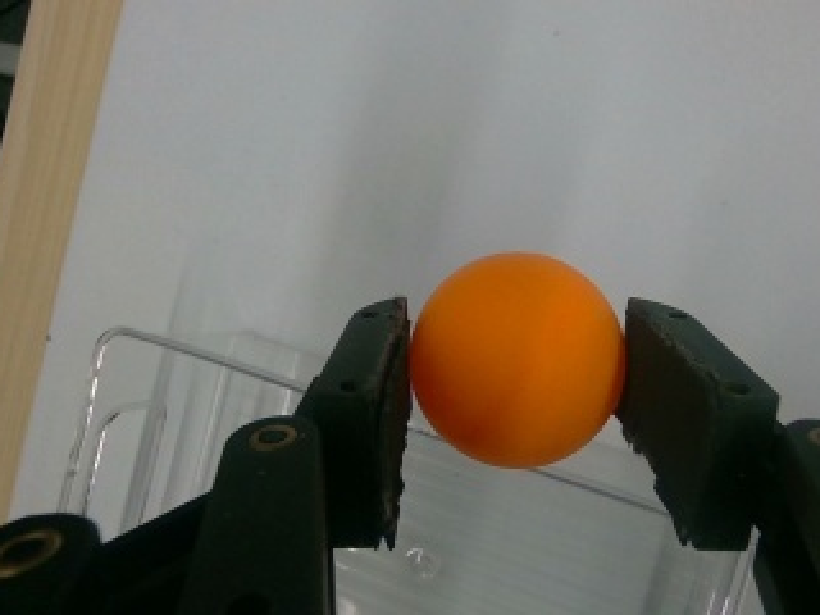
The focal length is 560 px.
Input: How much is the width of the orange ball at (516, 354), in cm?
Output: 3.5
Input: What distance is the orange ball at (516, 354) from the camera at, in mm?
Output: 83
